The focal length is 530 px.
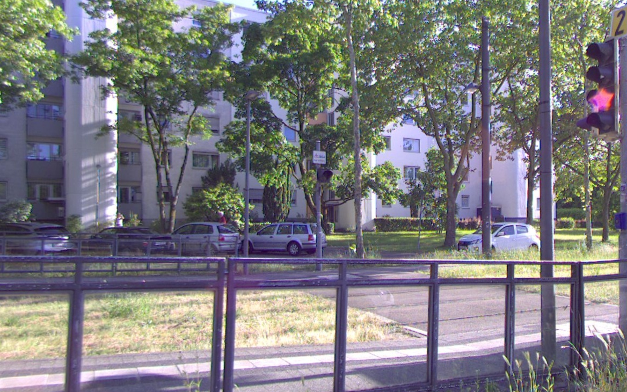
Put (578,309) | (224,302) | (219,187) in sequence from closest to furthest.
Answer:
(578,309) → (224,302) → (219,187)

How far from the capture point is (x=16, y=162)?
38792 millimetres

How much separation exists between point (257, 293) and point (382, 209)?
43.1m

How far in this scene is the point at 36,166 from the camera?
3930cm

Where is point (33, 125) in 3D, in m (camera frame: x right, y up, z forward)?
(-18.88, 4.56, 39.31)

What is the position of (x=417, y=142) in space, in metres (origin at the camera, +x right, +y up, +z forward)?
(10.97, 5.42, 54.66)

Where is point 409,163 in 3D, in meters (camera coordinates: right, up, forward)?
(10.12, 3.24, 54.59)

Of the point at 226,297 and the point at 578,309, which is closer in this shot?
the point at 578,309

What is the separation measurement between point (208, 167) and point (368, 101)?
73.4 ft

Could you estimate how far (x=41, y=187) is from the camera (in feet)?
130

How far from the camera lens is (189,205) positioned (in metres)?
39.9

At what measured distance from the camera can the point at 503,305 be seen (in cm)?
797

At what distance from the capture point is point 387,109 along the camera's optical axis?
26498 millimetres

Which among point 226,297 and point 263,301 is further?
point 226,297

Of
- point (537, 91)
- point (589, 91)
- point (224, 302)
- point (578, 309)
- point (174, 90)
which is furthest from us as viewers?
point (174, 90)

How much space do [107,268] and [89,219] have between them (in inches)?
988

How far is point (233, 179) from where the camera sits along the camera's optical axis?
45488mm

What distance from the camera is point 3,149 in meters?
38.6

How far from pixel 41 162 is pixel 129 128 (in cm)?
856

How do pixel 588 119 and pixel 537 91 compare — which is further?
pixel 588 119

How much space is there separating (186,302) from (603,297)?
23.1 feet

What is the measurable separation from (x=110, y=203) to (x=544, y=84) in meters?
36.6

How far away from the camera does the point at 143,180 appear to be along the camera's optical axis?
42352 mm
